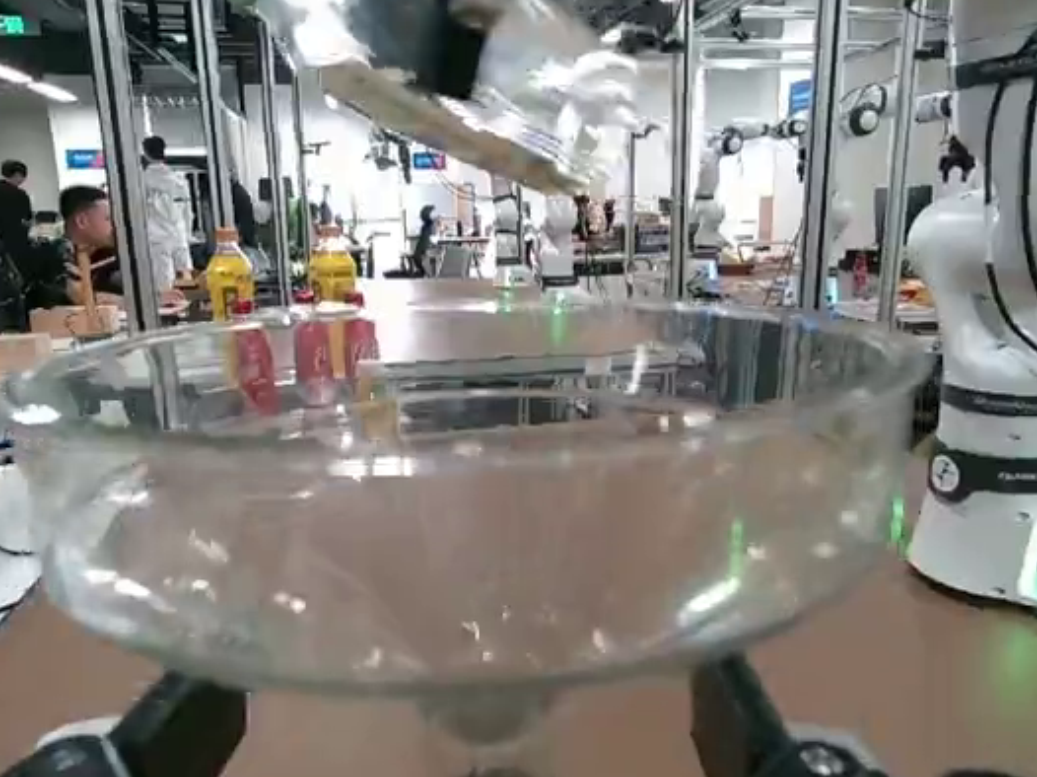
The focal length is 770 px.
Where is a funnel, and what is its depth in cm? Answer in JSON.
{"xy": [495, 513], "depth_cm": 8.5}
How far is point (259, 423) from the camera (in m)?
0.20
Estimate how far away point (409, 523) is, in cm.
8.5
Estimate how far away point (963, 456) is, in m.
0.78
